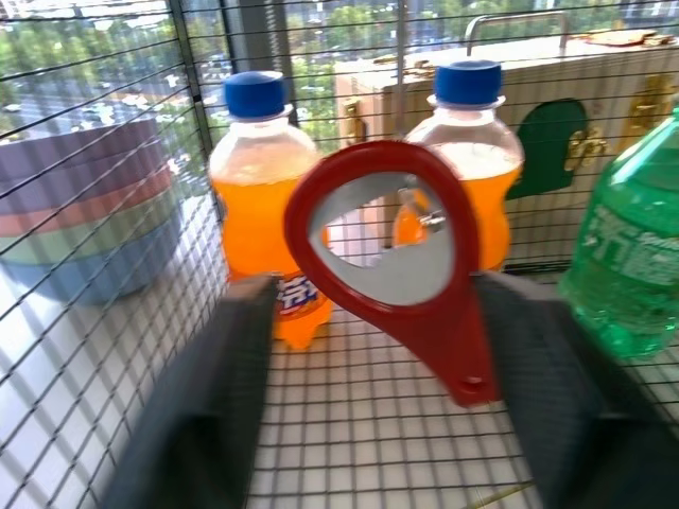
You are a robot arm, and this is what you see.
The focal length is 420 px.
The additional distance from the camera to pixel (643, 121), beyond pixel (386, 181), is 25.1 centimetres.
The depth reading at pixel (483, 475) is 18.9 centimetres.
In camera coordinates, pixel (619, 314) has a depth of 22.0 centimetres.
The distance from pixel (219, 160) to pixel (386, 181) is 12.7 centimetres.
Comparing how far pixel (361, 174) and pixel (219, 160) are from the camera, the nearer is pixel (361, 174).
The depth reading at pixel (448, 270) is 11.1 centimetres.
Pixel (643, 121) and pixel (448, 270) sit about 35.5 centimetres from each other.
